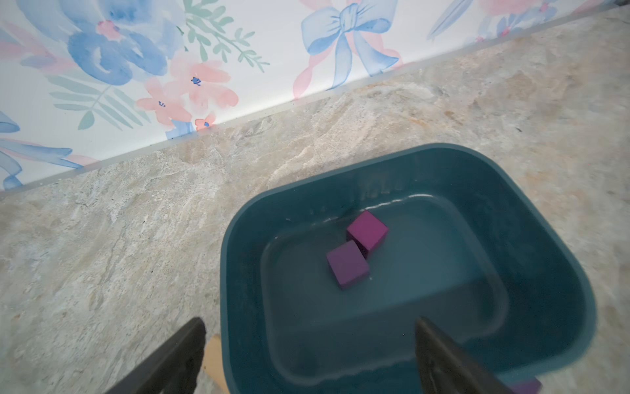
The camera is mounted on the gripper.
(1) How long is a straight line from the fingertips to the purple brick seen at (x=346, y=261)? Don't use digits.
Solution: eleven centimetres
